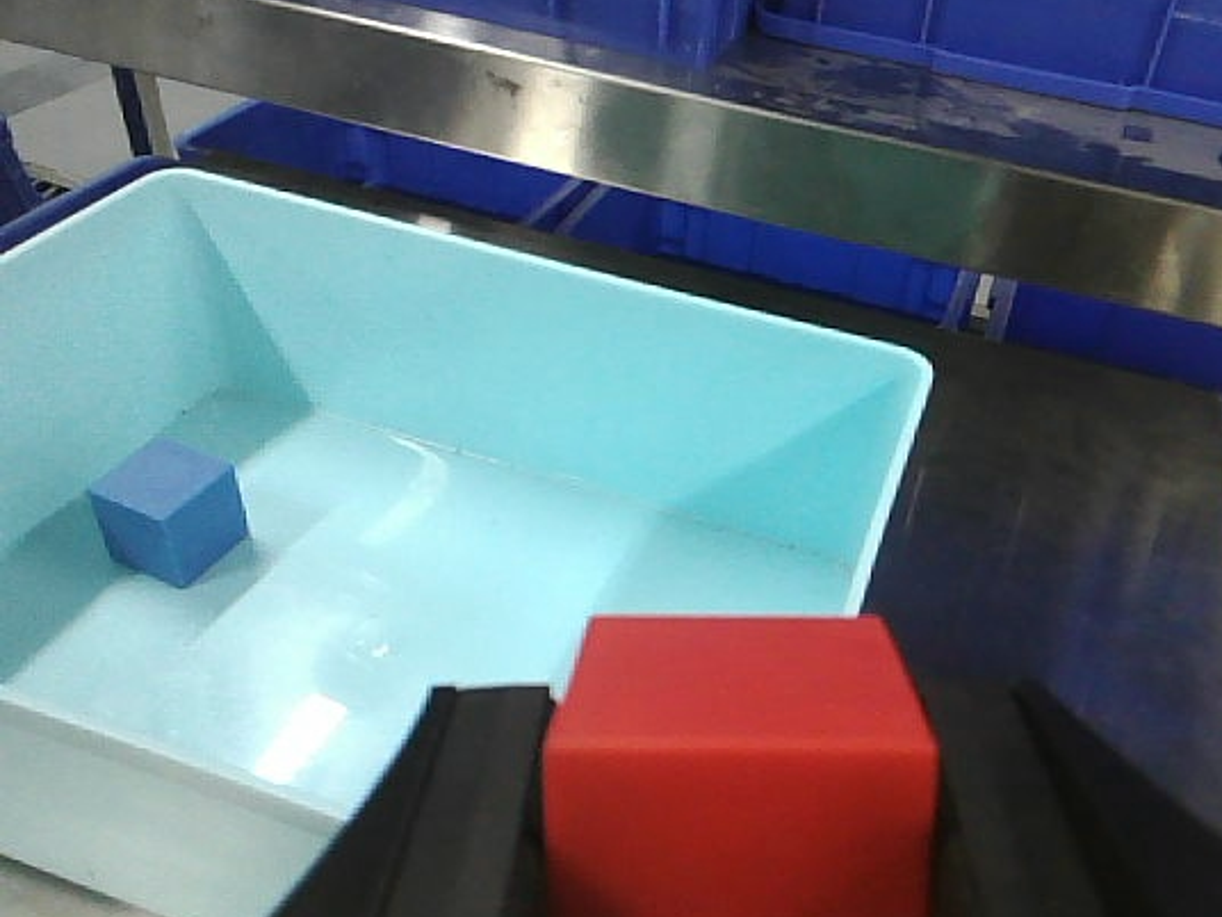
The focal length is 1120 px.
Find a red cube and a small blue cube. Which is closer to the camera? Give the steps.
Red cube: at (744, 824), depth ≈ 9.5 cm
Small blue cube: at (167, 509), depth ≈ 39.5 cm
Depths: 9.5 < 39.5
Answer: red cube
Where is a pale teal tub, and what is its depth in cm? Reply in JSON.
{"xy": [568, 311], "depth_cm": 43.2}
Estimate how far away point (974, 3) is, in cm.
68.1
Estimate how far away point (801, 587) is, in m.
0.445
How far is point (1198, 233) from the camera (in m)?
0.538
